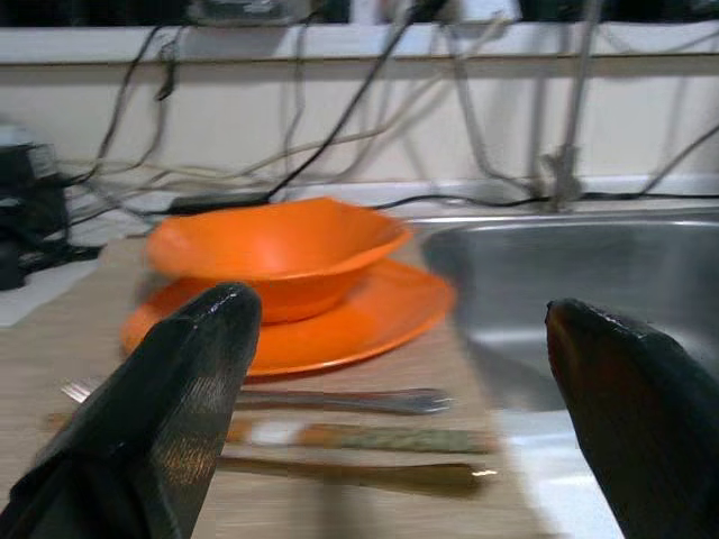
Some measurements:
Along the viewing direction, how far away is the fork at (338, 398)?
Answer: 24.3 cm
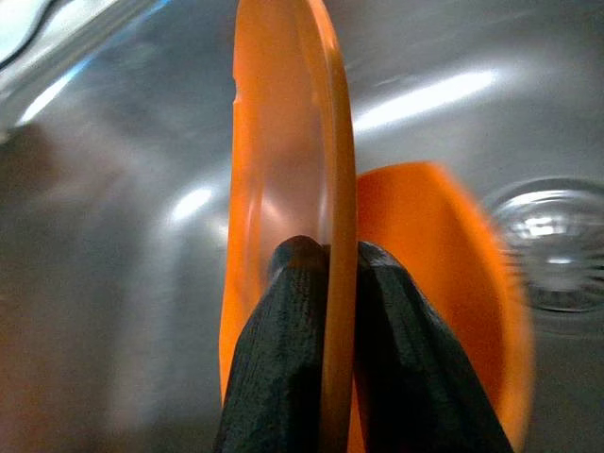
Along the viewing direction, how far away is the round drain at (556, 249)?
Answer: 24.8 cm
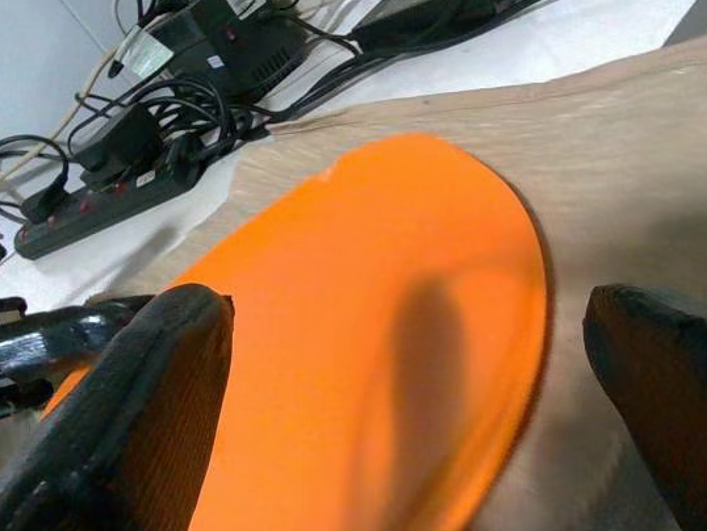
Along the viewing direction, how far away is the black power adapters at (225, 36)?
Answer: 52.4 cm
